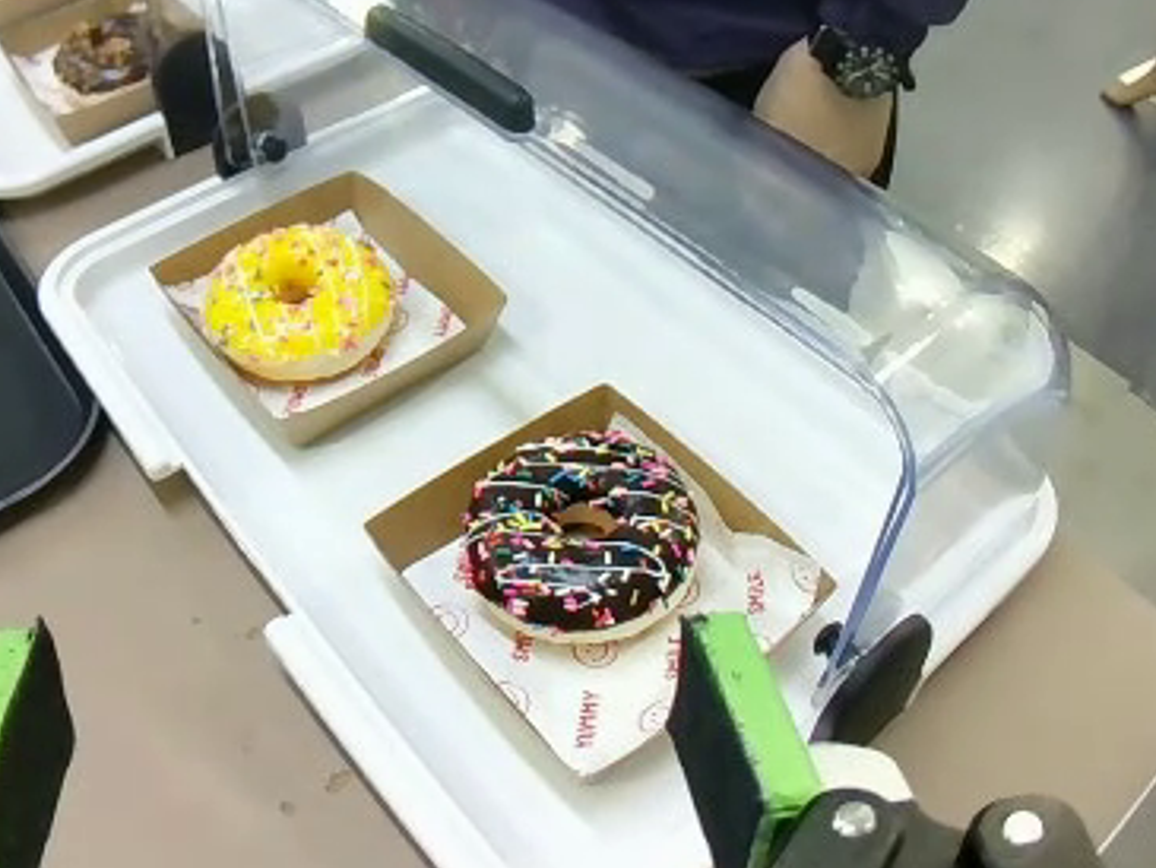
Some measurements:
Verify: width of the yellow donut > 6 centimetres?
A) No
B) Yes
B
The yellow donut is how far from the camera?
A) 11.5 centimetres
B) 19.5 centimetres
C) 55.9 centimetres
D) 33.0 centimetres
C
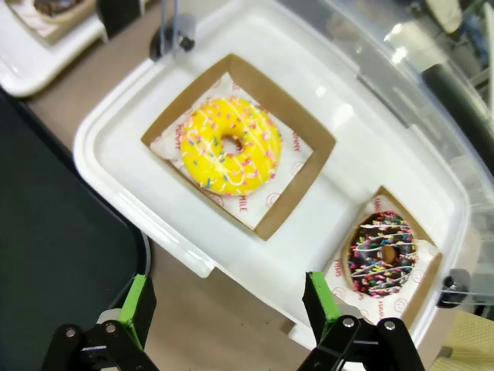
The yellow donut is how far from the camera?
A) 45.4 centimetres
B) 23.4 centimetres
B
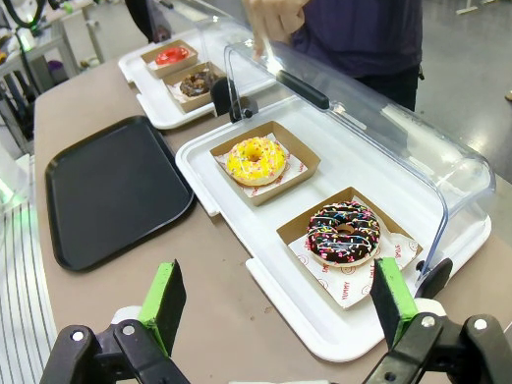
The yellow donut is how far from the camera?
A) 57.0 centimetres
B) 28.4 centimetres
A
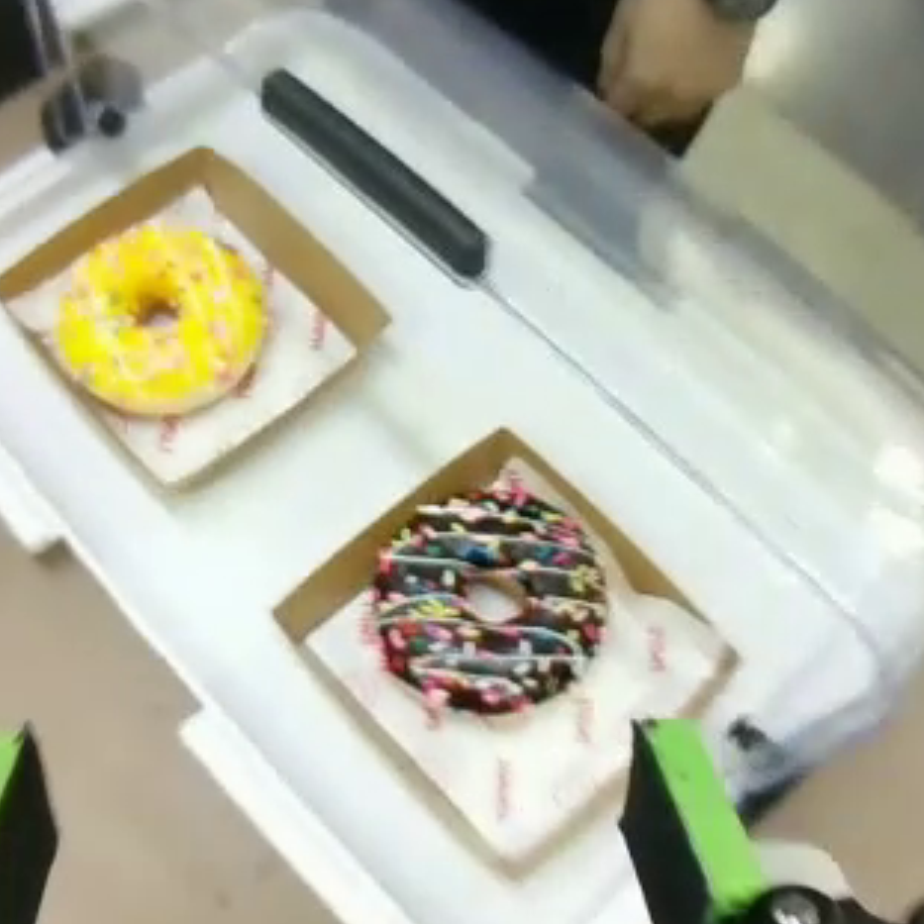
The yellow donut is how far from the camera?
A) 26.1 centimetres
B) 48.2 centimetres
B
